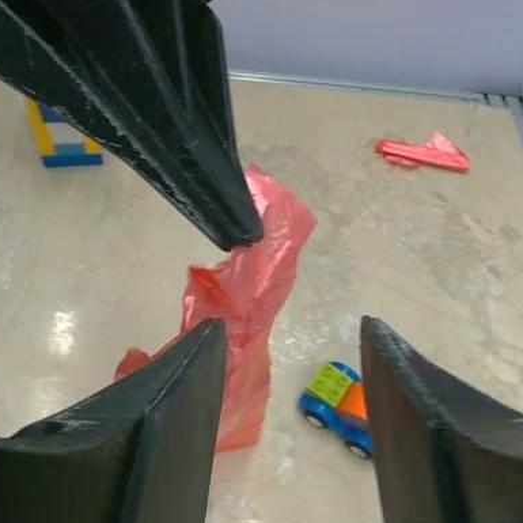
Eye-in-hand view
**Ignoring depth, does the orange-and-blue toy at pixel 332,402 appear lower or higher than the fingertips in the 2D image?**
lower

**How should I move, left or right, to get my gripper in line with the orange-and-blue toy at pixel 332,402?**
right

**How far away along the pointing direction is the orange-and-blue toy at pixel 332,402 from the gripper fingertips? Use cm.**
13.2 cm

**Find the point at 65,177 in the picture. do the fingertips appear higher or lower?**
lower

